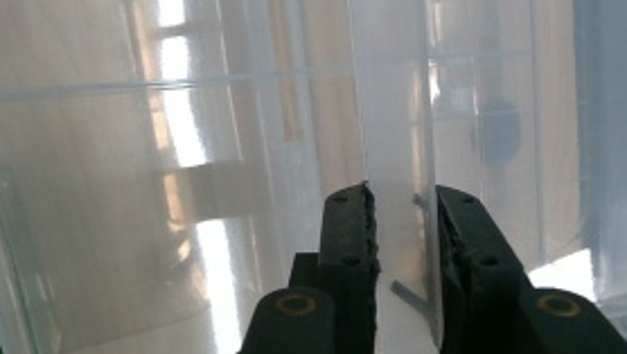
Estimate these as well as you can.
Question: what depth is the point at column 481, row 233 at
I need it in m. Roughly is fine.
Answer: 0.09 metres

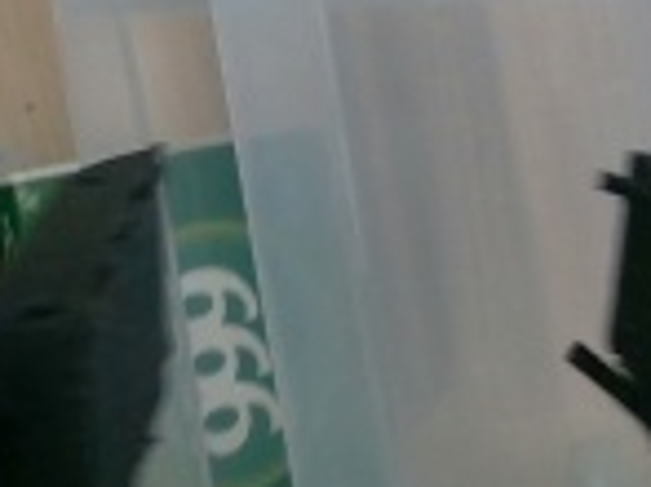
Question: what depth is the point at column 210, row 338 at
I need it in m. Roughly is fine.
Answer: 0.19 metres

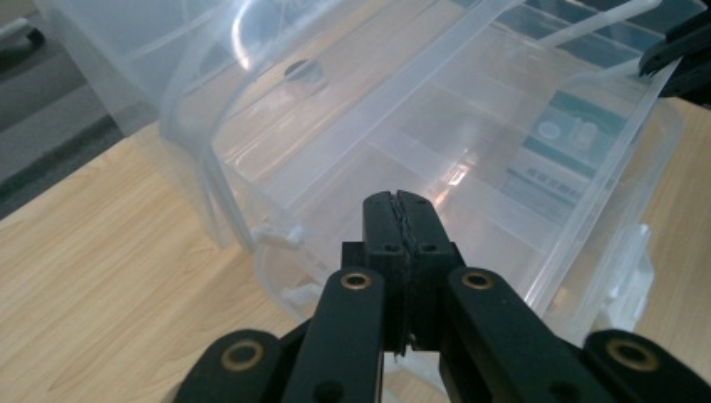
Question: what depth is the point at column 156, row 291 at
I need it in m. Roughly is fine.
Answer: 0.32 metres

